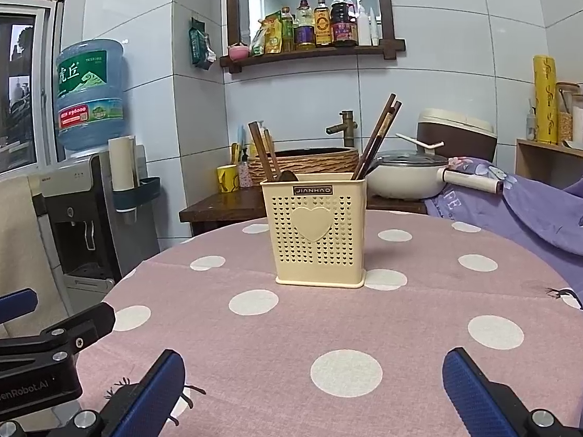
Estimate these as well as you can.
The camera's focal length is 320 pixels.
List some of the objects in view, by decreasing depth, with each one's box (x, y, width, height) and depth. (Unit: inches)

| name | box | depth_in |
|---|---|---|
| yellow cup | [216, 165, 24, 28] | 49.0 |
| wicker basket | [248, 148, 110, 36] | 37.8 |
| black water dispenser | [41, 151, 118, 161] | 35.1 |
| white cooking pot | [367, 148, 94, 52] | 33.9 |
| blue water bottle | [55, 39, 71, 119] | 30.6 |
| cream plastic basket | [261, 173, 106, 115] | 17.1 |

